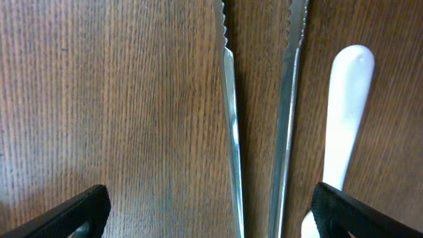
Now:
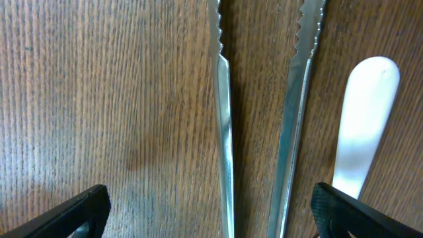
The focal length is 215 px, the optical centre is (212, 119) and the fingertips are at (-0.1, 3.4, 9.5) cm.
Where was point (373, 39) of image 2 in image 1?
[351, 30]
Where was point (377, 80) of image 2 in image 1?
[355, 65]
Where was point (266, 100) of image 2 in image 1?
[264, 85]
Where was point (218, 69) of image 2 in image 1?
[224, 60]
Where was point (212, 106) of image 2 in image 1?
[219, 92]
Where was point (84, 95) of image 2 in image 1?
[110, 87]
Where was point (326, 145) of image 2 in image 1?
[318, 123]
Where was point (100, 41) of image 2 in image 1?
[124, 41]
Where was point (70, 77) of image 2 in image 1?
[98, 72]
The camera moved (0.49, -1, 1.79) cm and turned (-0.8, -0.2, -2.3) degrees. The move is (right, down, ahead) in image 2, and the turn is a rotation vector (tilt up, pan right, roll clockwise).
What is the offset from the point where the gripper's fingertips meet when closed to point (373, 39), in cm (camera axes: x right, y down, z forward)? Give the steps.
In image 1: (351, 30)
Lens distortion: small
Corrected for the turn = (351, 30) rotated by (0.8, 0.2, 2.3) degrees = (356, 32)
Parallax in x = 356 - 373 = -17 px
Pixels from centre = 356 - 212 = 144 px
Depth = (focal length * move right - pixels from centre * move ahead) / parallax = (215 * 0.49 - 144 * 1.79) / (-17) = (105.35 - 257.76) / (-17) = -152.41 / (-17) = 9.0 cm
Right of the camera = (x - centre x) * depth / focal length = (373 - 212) * 9.0 / 215 = 6.7 cm
Down from the camera = (y - centre y) * depth / focal length = (39 - 119) * 9.0 / 215 = -3.3 cm
Offset = (right, down, depth) - fingertips = (6.7, -3.3, 9.0) - (-0.1, 3.4, 9.5) = (6.8, -6.7, -0.5) cm
Between the fingers? no
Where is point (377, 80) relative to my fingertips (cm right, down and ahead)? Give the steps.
In image 1: (355, 65)
Lens distortion: small
Corrected for the turn = (355, 65) rotated by (0.8, 0.2, 2.3) degrees = (359, 68)
Parallax in x = 359 - 377 = -18 px
Pixels from centre = 359 - 212 = 147 px
Depth = (focal length * move right - pixels from centre * move ahead) / parallax = (215 * 0.49 - 147 * 1.79) / (-18) = (105.35 - 263.13) / (-18) = -157.78 / (-18) = 8.8 cm
Right of the camera = (x - centre x) * depth / focal length = (377 - 212) * 8.8 / 215 = 6.8 cm
Down from the camera = (y - centre y) * depth / focal length = (80 - 119) * 8.8 / 215 = -1.6 cm
Offset = (right, down, depth) - fingertips = (6.8, -1.6, 8.8) - (-0.1, 3.4, 9.5) = (6.9, -5.0, -0.7) cm
Between the fingers? no
